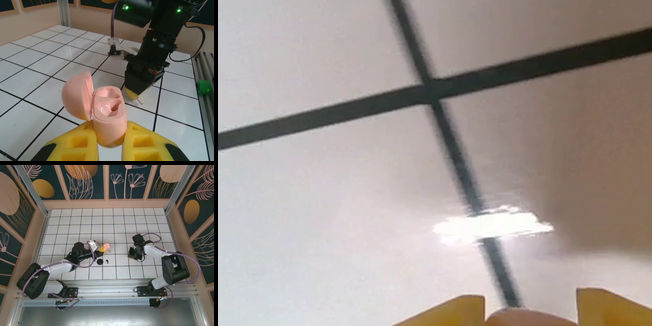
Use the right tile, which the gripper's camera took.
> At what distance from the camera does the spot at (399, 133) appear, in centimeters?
11.1
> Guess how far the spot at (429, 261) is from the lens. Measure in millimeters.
123
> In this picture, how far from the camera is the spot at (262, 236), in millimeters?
142
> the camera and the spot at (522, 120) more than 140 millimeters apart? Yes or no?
No
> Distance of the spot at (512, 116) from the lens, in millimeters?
98
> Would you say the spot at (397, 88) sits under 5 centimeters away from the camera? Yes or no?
No
